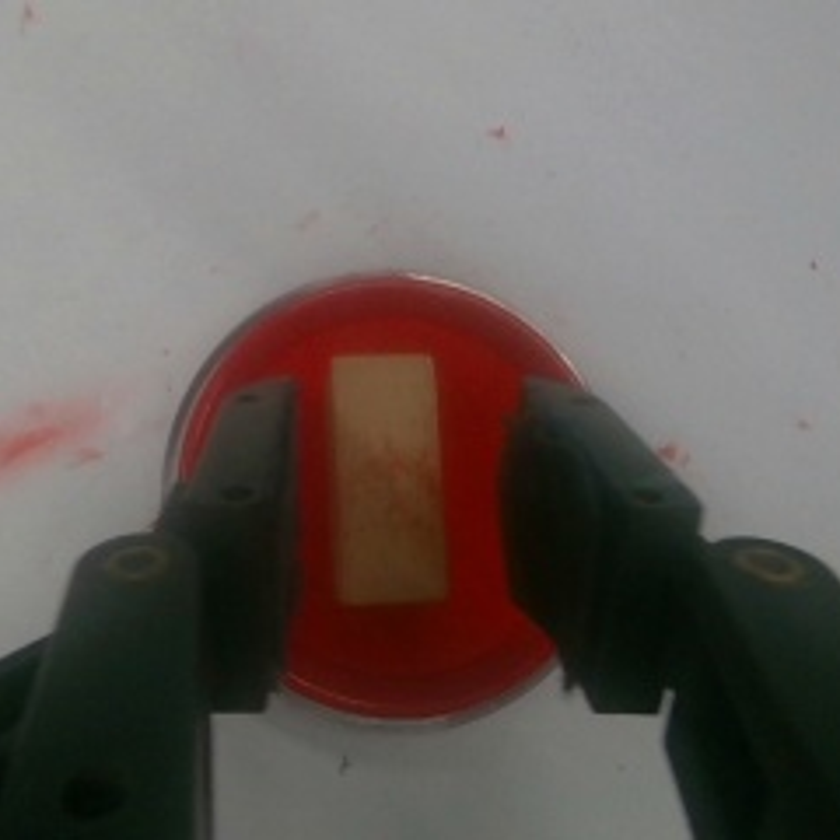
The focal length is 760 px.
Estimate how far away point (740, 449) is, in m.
0.154
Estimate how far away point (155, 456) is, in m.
0.143
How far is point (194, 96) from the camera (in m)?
0.157
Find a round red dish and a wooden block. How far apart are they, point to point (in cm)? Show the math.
Round red dish: at (425, 659), depth: about 12.5 cm
Wooden block: at (386, 393), depth: about 10.7 cm
Difference in the image plane: about 4.4 cm
Depth difference = 12.5 - 10.7 = 1.8 cm
Straight-line distance = sqrt(difference in the image plane^2 + depth difference^2) = sqrt(4.4^2 + 1.8^2) = 4.8 cm
